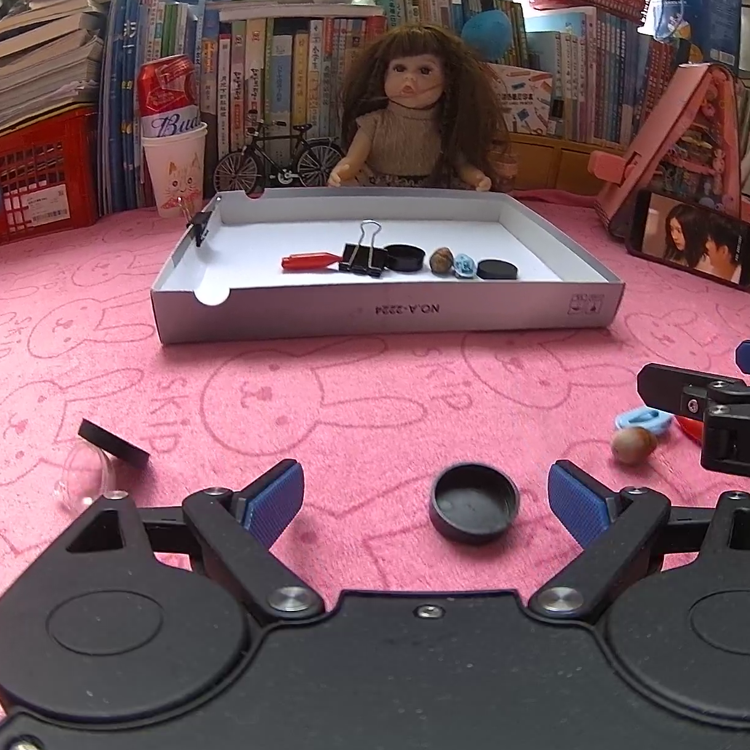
If the camera faces along -z, as in OpenGL, which would have the larger z coordinate, the black disc seen at (112, 446) or the doll seen at (417, 127)?
A) the doll B) the black disc
Answer:
B) the black disc
If the image is revealed gradually from the bottom up, which of the black cap seen at (473, 510) or the doll seen at (417, 127) appears first?
A) the black cap B) the doll
Answer:
A) the black cap
Between the doll seen at (417, 127) and the black disc seen at (112, 446), which would min() with key set to pixel x return, the doll seen at (417, 127) or the black disc seen at (112, 446)?
A) the black disc B) the doll
Answer:
A) the black disc
Looking from the camera, where would a wedge on the doll seen at (417, 127) stop it from drifting sideways into the black disc seen at (112, 446), right or left?
A) right B) left
Answer:
B) left
If this photo were converted to a disparity image with closer points shown lighter, which would be lighter, the doll seen at (417, 127) or the black disc seen at (112, 446)?
A) the doll B) the black disc
Answer:
B) the black disc
